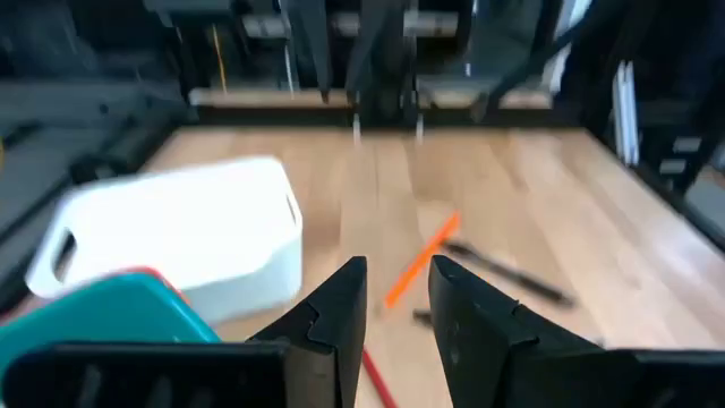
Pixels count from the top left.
the orange pencil near <451, 224> fingertip range = 33.6 cm
